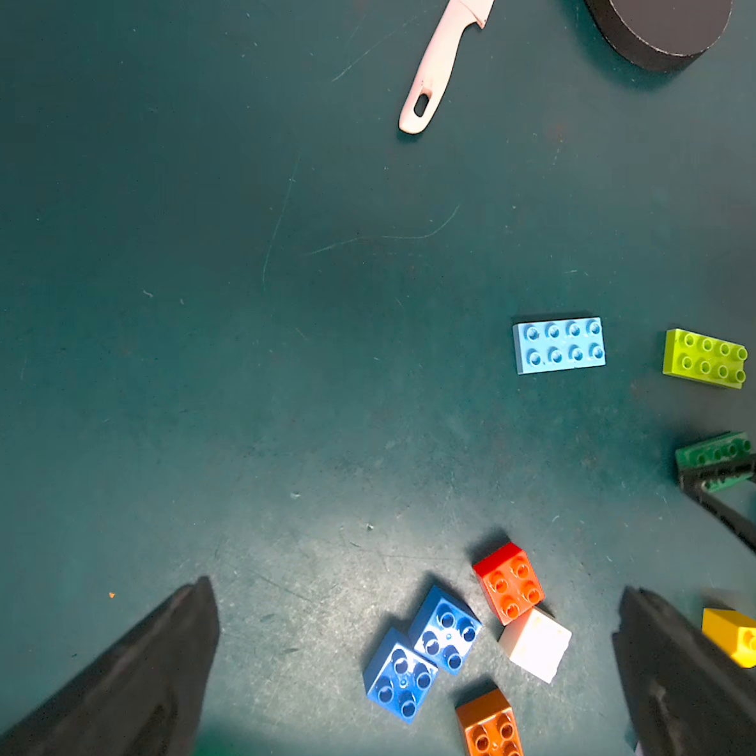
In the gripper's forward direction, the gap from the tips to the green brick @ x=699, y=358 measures 220 millimeters.
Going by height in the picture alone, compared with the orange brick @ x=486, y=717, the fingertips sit higher.
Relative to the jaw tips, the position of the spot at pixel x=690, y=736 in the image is lower.
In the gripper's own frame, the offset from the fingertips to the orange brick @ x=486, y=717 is 41 millimeters right, 202 millimeters down and 81 millimeters forward.
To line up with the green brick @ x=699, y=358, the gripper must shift right.
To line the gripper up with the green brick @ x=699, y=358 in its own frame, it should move 205 millimeters right and 43 millimeters down.
